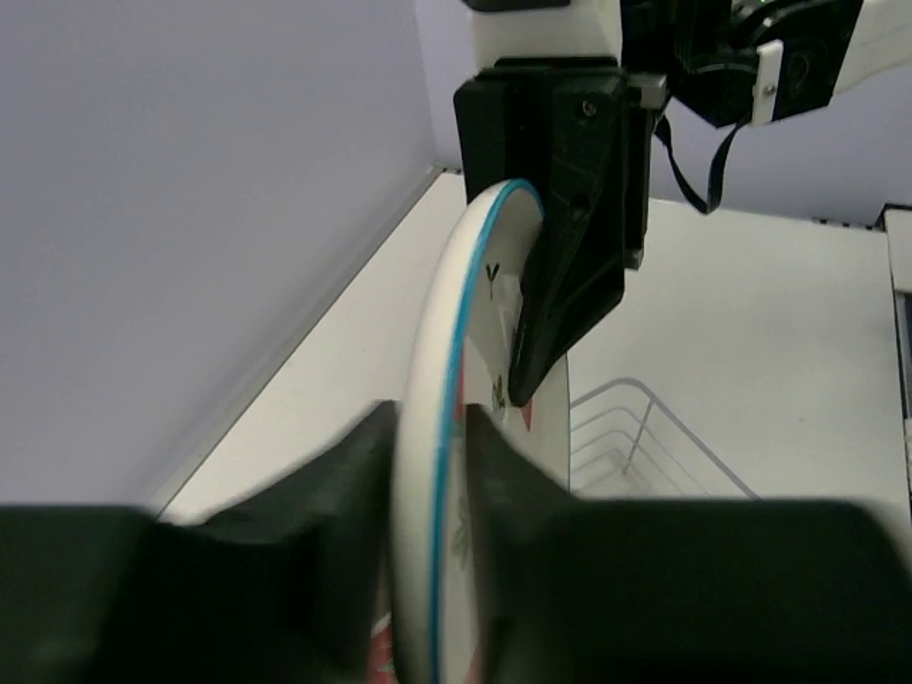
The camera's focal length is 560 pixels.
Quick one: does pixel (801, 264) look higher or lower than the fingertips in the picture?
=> Higher.
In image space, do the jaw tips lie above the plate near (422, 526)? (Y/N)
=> Y.
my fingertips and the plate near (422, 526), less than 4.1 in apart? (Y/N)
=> Y.
